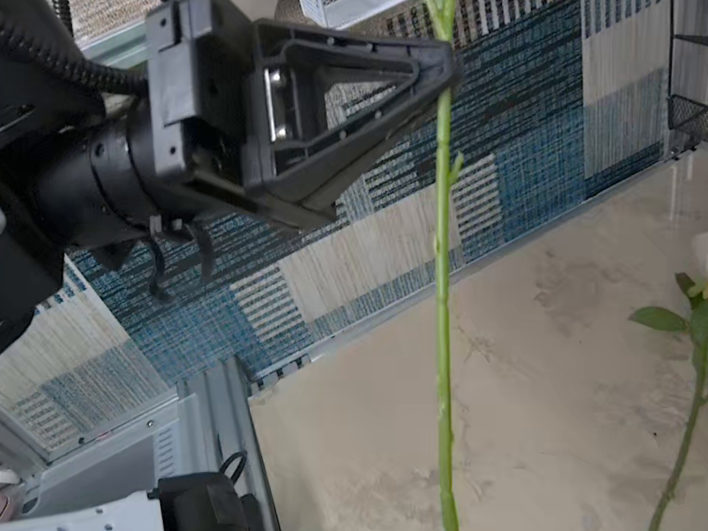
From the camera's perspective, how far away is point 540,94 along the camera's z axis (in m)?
0.698

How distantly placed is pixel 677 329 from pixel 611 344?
0.061 meters

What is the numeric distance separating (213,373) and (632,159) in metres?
0.689

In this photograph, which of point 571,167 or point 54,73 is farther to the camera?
point 571,167

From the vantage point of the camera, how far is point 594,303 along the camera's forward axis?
1.959 ft

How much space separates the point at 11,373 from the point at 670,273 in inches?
31.18

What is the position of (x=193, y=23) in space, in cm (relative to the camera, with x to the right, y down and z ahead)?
(-5.7, -8.0, 18.8)

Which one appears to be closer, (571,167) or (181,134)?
(181,134)

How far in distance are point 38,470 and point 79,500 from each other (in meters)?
0.102

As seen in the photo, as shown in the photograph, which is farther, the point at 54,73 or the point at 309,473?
the point at 309,473

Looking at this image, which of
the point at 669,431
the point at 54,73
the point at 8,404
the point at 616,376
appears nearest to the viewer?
the point at 54,73

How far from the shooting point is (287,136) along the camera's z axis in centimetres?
20.1

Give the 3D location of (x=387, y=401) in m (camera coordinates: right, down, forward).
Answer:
(0.037, 0.147, 0.586)

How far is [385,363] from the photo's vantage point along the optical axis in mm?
629

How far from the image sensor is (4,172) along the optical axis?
0.228m

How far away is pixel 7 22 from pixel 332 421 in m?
0.482

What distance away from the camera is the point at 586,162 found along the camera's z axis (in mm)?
777

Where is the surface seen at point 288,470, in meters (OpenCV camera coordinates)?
(-0.073, 0.212, 0.560)

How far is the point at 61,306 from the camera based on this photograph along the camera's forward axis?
610mm

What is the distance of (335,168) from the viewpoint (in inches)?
8.13

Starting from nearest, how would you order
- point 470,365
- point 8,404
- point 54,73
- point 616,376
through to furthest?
point 54,73 < point 616,376 < point 470,365 < point 8,404

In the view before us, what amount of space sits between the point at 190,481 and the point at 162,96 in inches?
12.41

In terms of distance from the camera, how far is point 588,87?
71.8 centimetres
